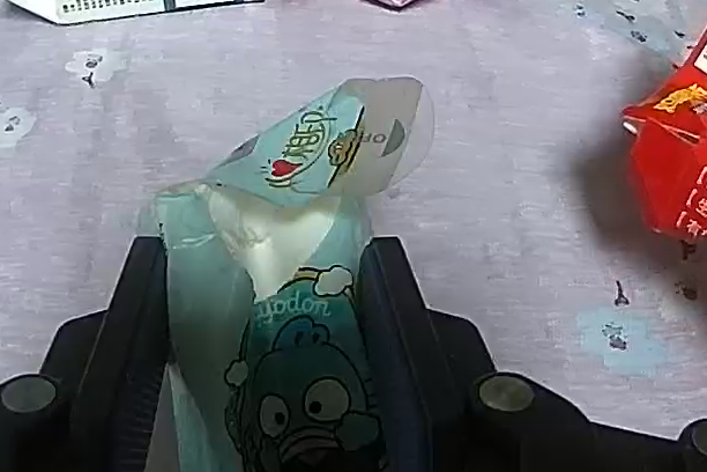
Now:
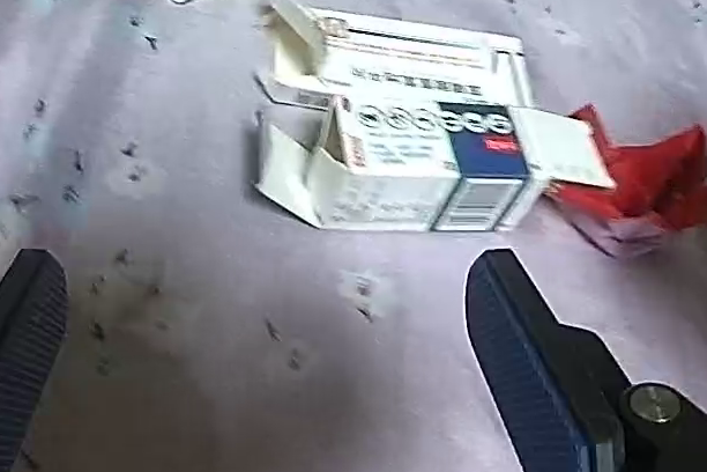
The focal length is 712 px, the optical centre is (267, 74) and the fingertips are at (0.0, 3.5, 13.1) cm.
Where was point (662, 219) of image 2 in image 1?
out of view
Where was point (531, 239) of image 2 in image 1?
[292, 6]
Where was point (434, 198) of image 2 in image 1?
out of view
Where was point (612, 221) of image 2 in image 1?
out of view
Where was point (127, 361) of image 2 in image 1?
out of view
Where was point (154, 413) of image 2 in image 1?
out of view
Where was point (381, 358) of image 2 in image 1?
[96, 112]
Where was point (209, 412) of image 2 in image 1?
out of view
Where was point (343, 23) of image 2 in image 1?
out of view
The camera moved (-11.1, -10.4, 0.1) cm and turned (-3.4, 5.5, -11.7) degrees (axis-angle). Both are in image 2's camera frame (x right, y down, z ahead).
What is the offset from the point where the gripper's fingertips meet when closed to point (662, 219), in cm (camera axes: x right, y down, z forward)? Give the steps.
Match in image 1: out of view, so can't triangulate
Depth ≈ 23.4 cm
Right of the camera ≈ 14.8 cm
Down from the camera ≈ 5.4 cm
From the fingertips = (right, down, depth) - fingertips = (14.8, 5.4, 23.4) - (0.0, 3.5, 13.1) = (14.8, 1.9, 10.3) cm
Between the fingers? no
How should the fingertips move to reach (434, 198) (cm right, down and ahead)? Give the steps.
Match in image 1: out of view, so can't triangulate
Depth ≈ 23.5 cm
Right of the camera ≈ 5.7 cm
Down from the camera ≈ 4.2 cm
From the fingertips = (right, down, depth) - fingertips = (5.7, 4.2, 23.5) - (0.0, 3.5, 13.1) = (5.7, 0.7, 10.4) cm
Between the fingers? no
